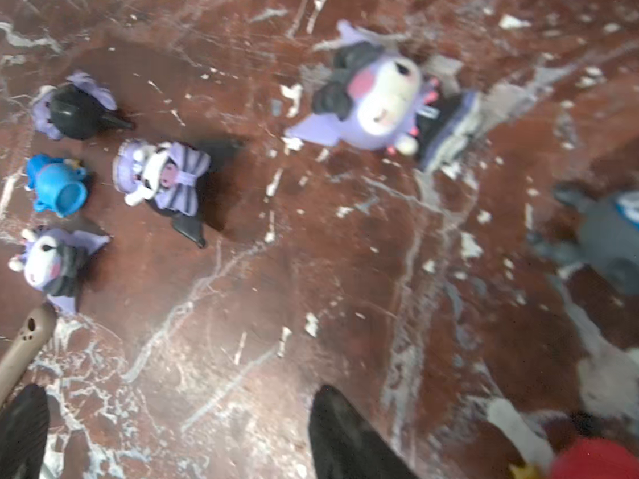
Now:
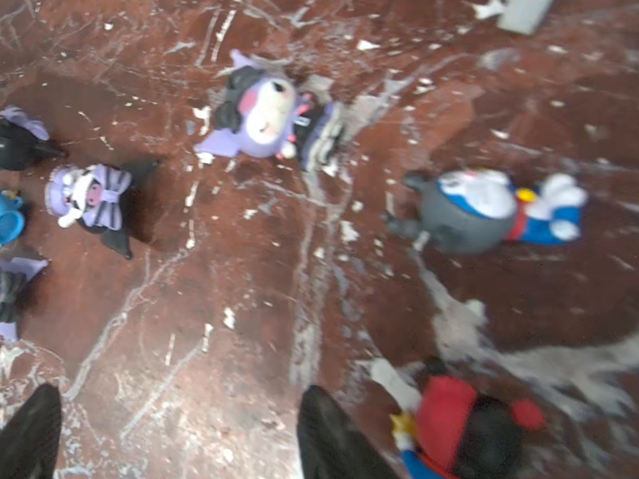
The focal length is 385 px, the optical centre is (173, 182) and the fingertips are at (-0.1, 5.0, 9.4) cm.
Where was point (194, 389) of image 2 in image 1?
[265, 395]
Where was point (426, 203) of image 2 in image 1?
[591, 226]
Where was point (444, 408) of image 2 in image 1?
out of view
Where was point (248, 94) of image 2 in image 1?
[362, 75]
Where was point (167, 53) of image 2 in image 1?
[253, 21]
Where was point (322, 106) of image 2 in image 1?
[458, 96]
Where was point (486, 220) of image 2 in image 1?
out of view
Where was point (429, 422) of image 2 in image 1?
out of view
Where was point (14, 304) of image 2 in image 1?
[75, 278]
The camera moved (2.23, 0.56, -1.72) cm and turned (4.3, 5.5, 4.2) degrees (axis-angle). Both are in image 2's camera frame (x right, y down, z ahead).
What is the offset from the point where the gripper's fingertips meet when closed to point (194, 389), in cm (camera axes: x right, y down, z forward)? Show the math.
In image 1: (265, 395)
Lens distortion: small
With the camera's turn undone = (265, 395) rotated by (-4.3, -5.5, -4.2) degrees = (247, 423)
Shift in x = 247 - 194 = 53 px
Pixels from centre = 247 - 173 = 74 px
Depth = (focal length * move right - pixels from centre * move ahead) / shift = (385 * 2.23 - 74 * (-1.72)) / 53 = (858.55 - (-127.28)) / 53 = 985.83 / 53 = 18.6 cm
Right of the camera ≈ 1.0 cm
Down from the camera ≈ 9.4 cm
Offset = (right, down, depth) - fingertips = (1.0, 9.4, 18.6) - (-0.1, 5.0, 9.4) = (1.1, 4.4, 9.2) cm
Is that point where the fingertips would close? no
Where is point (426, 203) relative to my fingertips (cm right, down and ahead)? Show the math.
In image 1: (591, 226)
Lens distortion: small
With the camera's turn undone = (591, 226) rotated by (-4.3, -5.5, -4.2) degrees = (524, 223)
Shift in x = 524 - 426 = 98 px
Pixels from centre = 524 - 173 = 351 px
Depth = (focal length * move right - pixels from centre * move ahead) / shift = (385 * 2.23 - 351 * (-1.72)) / 98 = (858.55 - (-603.72)) / 98 = 1462.27 / 98 = 14.9 cm
Right of the camera = (x - centre x) * depth / focal length = (426 - 173) * 14.9 / 385 = 9.8 cm
Down from the camera = (y - centre y) * depth / focal length = (203 - 182) * 14.9 / 385 = 0.8 cm
Offset = (right, down, depth) - fingertips = (9.8, 0.8, 14.9) - (-0.1, 5.0, 9.4) = (9.9, -4.2, 5.5) cm
Is that point where the fingertips would close? no
